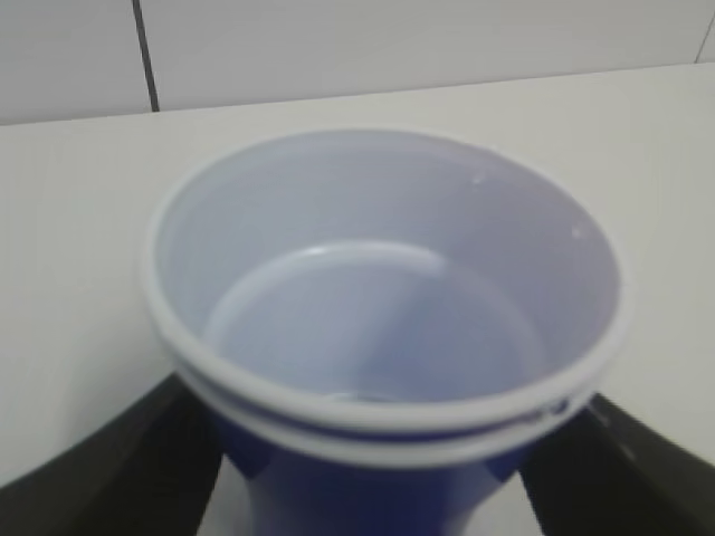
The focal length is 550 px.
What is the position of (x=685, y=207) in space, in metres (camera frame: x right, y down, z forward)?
(0.143, -0.019, 0.242)

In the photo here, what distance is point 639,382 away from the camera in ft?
0.546

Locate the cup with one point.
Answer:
[380, 324]

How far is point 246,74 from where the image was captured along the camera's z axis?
1.023 feet

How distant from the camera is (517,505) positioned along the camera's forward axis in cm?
13.7

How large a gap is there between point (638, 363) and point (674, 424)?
2.2 cm

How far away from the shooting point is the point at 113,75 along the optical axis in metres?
0.288

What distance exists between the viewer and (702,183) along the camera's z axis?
0.259m

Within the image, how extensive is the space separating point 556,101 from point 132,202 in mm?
249

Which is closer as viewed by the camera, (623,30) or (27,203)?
(27,203)

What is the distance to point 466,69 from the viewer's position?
0.354 meters

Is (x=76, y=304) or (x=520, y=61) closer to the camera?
(x=76, y=304)

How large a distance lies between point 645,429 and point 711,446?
0.276 feet

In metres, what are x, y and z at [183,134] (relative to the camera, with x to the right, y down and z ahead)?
(-0.087, -0.058, 0.276)

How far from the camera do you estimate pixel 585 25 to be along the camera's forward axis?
0.365m

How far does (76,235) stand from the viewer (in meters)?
0.207

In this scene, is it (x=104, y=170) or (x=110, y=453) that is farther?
(x=104, y=170)
